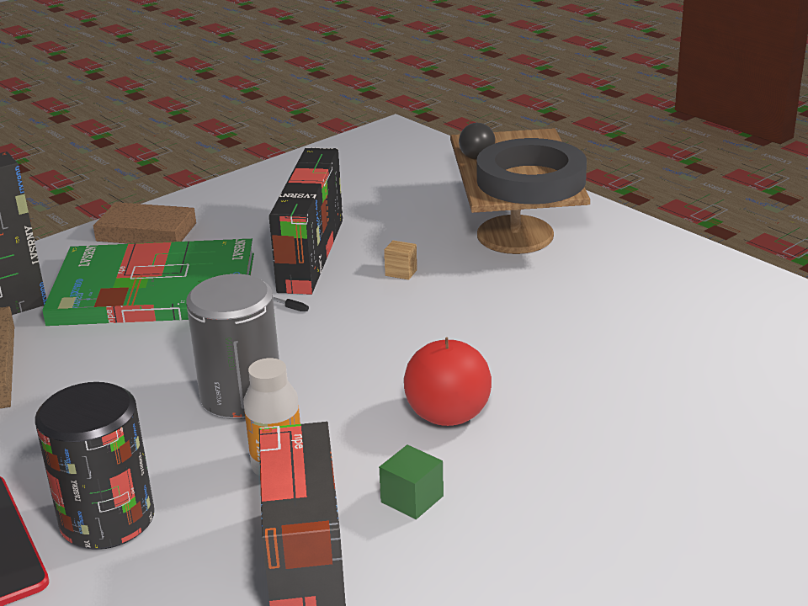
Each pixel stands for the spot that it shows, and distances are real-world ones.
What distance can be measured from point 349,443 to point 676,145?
3.056m

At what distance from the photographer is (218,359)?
3.428 ft

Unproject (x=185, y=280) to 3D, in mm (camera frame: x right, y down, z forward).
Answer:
(-225, -23, 1262)

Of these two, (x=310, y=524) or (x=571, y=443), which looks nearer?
(x=310, y=524)

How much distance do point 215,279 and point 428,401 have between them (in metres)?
0.218

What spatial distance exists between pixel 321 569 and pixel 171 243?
58.8cm

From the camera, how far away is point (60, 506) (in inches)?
36.35

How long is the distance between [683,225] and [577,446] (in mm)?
2489

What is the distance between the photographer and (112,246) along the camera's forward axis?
1335 mm

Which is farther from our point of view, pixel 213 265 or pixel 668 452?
pixel 213 265

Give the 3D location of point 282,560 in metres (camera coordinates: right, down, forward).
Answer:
(-0.083, 0.175, 0.831)

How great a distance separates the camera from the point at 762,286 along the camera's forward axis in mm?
1250

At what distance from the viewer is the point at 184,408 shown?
1097mm

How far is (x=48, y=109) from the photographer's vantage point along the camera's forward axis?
4348 mm

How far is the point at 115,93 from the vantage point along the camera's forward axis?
4465 millimetres

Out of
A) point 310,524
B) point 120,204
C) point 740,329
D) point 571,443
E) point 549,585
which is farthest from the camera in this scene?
point 120,204

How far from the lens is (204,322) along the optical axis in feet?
3.381
